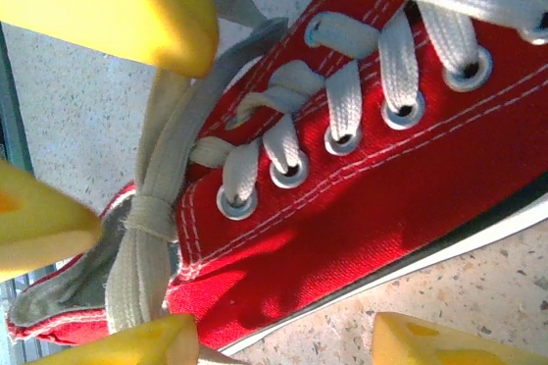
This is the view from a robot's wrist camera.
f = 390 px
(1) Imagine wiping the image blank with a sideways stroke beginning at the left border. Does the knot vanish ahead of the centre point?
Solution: yes
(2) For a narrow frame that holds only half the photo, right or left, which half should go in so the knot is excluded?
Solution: right
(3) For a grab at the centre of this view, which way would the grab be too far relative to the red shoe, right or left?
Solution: left
